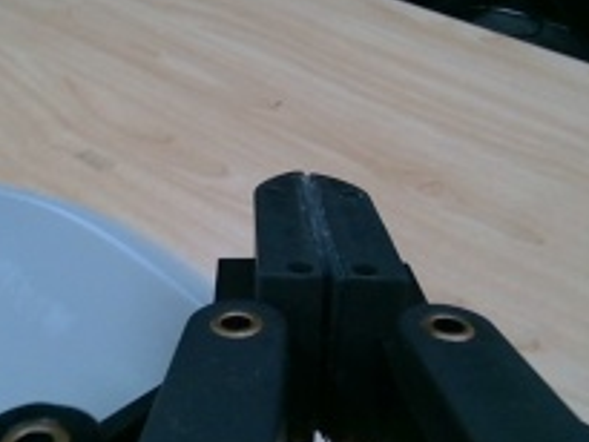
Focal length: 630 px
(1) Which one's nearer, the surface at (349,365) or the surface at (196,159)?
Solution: the surface at (349,365)
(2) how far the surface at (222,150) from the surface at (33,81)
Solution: about 140mm
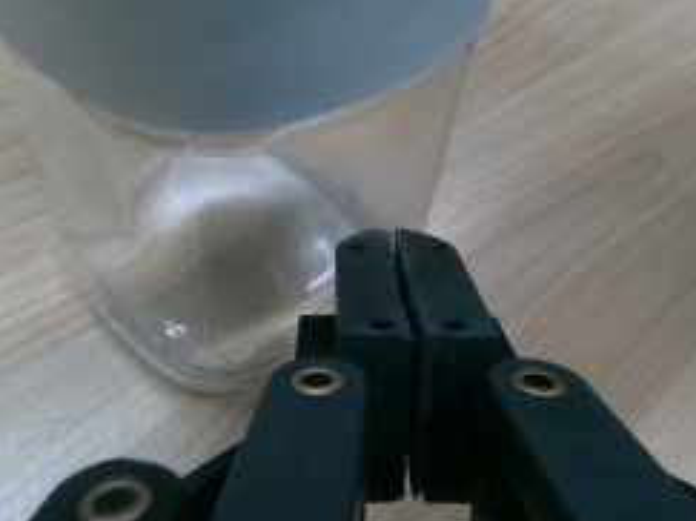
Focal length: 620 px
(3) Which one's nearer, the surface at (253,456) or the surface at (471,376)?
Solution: the surface at (253,456)
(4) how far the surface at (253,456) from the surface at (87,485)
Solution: about 16mm
